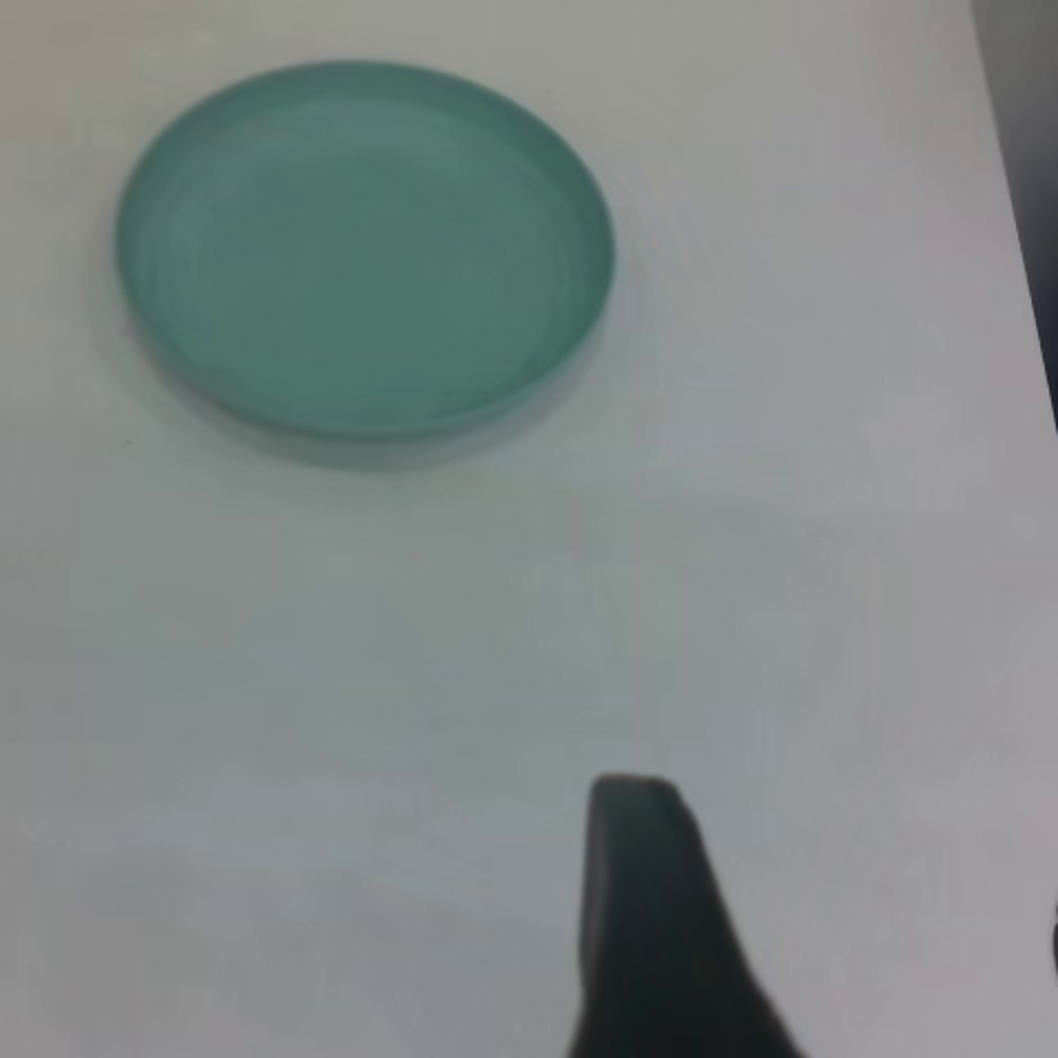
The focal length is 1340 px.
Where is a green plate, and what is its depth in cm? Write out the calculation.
Pixel: (366, 241)
Endpoints: (117, 252), (613, 252)
Size in pixels = 613 − 117 = 496 px
Actual size ≈ 20.0 cm
Distance from the camera = focal length × actual size / size in pixels = 1340 × 20.0 / 496 = 54.0 cm
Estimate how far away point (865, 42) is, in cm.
64.4
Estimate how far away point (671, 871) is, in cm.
10.4
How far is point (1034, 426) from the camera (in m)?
0.534
